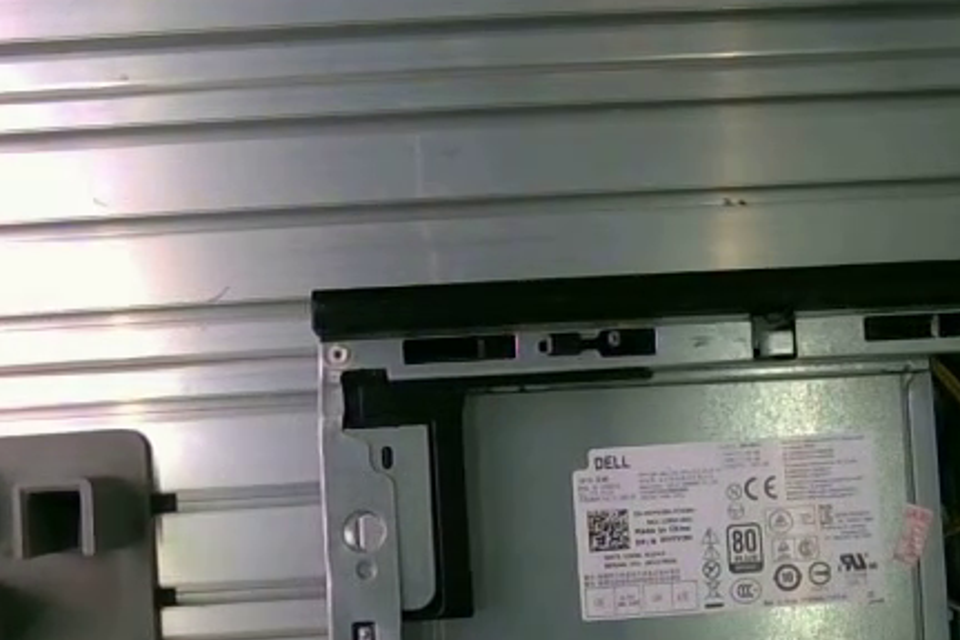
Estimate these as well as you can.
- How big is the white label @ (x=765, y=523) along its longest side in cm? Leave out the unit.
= 7.6
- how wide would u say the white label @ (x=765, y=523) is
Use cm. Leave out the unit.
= 4.0
